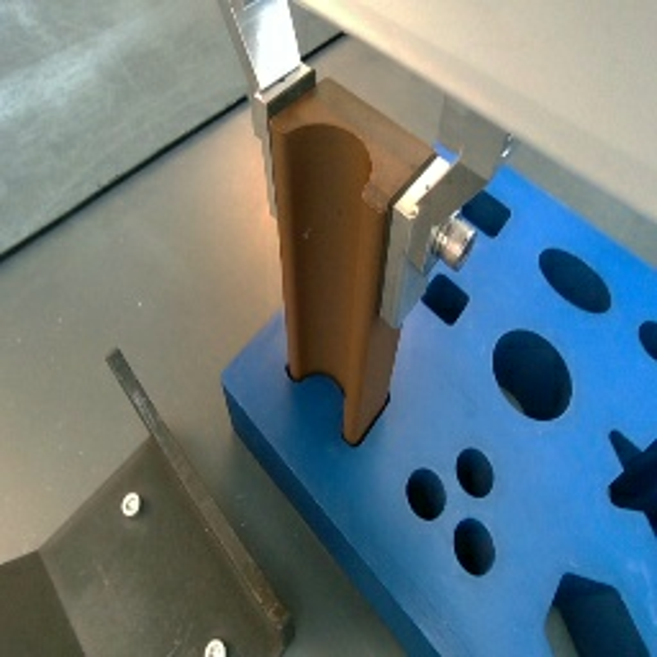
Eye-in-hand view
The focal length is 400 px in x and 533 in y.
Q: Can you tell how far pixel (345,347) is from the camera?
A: roughly 0.182 m
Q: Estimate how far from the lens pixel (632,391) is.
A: roughly 0.215 m
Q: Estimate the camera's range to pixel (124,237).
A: roughly 0.313 m
